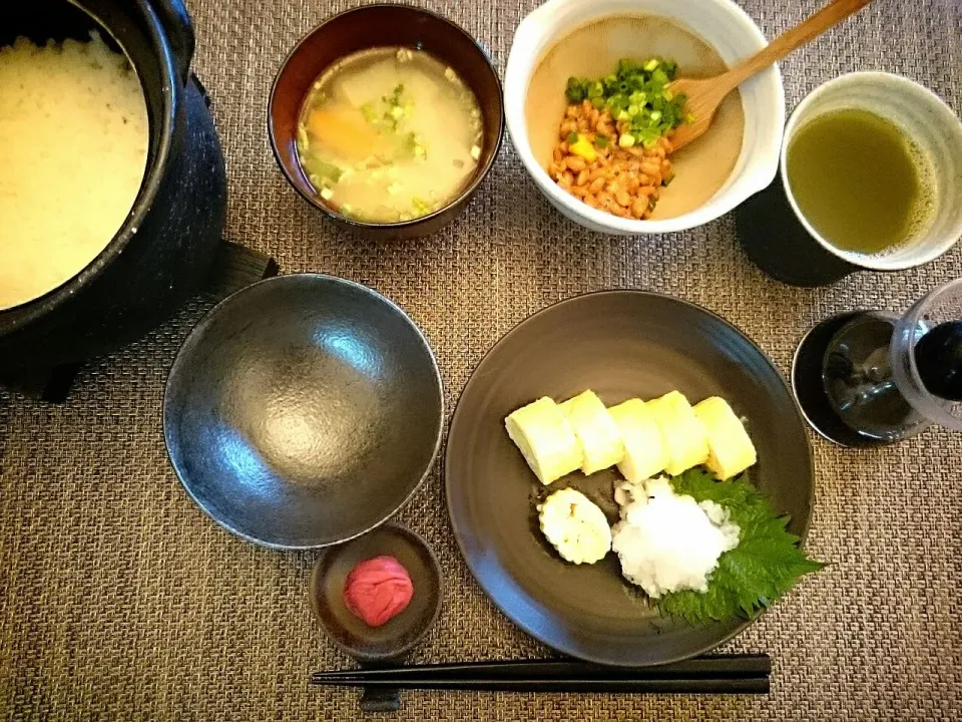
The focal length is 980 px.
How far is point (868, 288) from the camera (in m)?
0.53
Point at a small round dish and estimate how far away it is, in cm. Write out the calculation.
Position in the image: (304, 410)
Endpoints: (177, 474), (430, 348)
Size in the image = √((430 − 177)² + (474 − 348)²) = 283 px
Real size ≈ 13.6 cm
Depth = focal length × real size / size in the image = 980 × 13.6 / 283 = 47.1 cm
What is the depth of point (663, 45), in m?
0.49
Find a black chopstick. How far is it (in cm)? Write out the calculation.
Position in the image: (571, 675)
Endpoints: (311, 679), (768, 675)
Size in the image = √((768 − 311)² + (679 − 675)²) = 457 px
Real size ≈ 21.7 cm
Depth = focal length × real size / size in the image = 980 × 21.7 / 457 = 46.5 cm
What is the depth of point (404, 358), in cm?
47.4
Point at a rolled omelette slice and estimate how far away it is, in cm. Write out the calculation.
Position in the image: (545, 439)
Endpoints: (524, 406), (566, 473)
Size in the image = √((566 − 524)² + (473 − 406)²) = 79 px
Real size ≈ 3.8 cm
Depth = focal length × real size / size in the image = 980 × 3.8 / 79 = 47.1 cm
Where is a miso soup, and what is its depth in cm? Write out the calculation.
Position in the image: (389, 135)
Endpoints: (299, 151), (481, 117)
Size in the image = √((481 − 299)² + (151 − 117)²) = 185 px
Real size ≈ 9.4 cm
Depth = focal length × real size / size in the image = 980 × 9.4 / 185 = 49.8 cm
